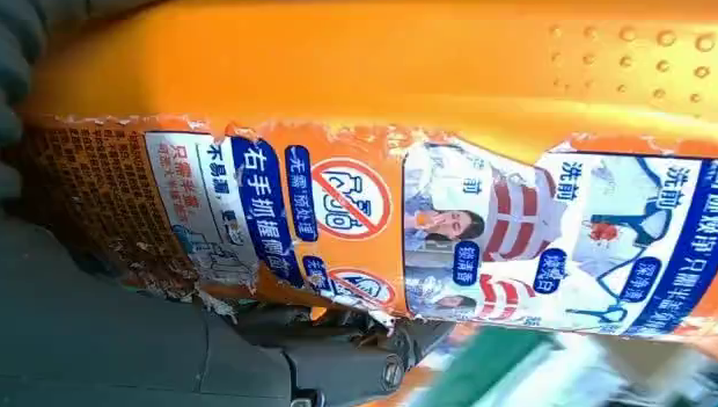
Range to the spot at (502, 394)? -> about 698mm
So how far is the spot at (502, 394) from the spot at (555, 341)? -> about 107mm
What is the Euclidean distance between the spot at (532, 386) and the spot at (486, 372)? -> about 116mm
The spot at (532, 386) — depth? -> about 710mm
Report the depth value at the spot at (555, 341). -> about 681mm
